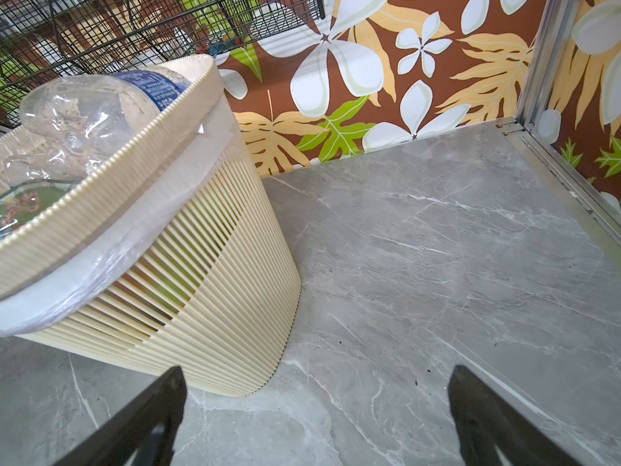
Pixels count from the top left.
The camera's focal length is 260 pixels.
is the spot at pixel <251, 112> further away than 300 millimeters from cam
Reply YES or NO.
YES
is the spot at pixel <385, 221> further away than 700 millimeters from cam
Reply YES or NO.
NO
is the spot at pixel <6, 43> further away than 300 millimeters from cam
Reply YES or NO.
YES
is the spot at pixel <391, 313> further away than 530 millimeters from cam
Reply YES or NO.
NO
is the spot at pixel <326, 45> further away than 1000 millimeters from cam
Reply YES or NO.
NO
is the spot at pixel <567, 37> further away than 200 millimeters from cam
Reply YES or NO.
YES
